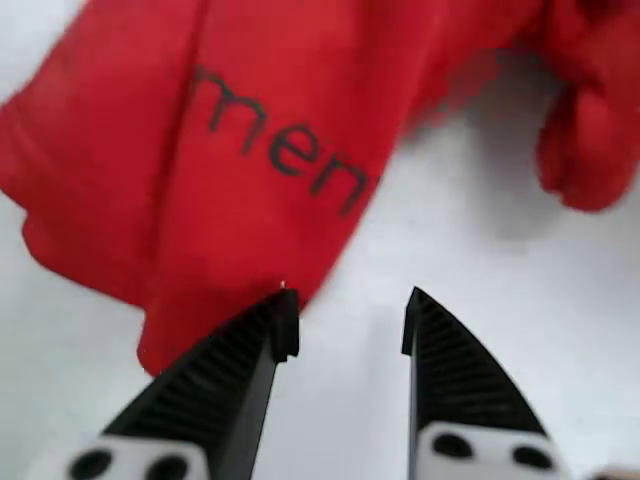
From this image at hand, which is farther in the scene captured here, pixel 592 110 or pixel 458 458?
pixel 592 110

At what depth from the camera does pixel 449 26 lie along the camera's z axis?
125 millimetres

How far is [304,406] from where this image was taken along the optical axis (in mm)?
175

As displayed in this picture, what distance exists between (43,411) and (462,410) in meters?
0.17

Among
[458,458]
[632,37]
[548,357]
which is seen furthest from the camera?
[548,357]

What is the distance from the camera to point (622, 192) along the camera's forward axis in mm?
136

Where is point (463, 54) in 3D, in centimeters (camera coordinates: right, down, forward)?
(4.6, -5.3, 13.6)

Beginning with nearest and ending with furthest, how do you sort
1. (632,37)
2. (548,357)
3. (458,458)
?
(458,458) < (632,37) < (548,357)

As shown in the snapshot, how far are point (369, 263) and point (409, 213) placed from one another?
0.02 meters

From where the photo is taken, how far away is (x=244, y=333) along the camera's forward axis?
112mm

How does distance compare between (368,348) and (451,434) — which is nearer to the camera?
(451,434)

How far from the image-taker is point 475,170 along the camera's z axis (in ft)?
0.52

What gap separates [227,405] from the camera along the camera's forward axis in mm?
88

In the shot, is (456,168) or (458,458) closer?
(458,458)

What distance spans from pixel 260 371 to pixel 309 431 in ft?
0.29

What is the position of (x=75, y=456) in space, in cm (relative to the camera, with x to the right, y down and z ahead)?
(-3.7, 3.5, 7.1)

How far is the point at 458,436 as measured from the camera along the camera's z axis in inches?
3.03

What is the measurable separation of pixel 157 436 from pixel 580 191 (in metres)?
0.13

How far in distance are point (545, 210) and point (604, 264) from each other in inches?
1.03

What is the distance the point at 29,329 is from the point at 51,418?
0.128ft

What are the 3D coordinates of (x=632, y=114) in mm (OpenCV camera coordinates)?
(89, -33, 125)

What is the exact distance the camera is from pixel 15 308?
0.17m

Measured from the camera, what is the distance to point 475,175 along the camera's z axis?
158mm
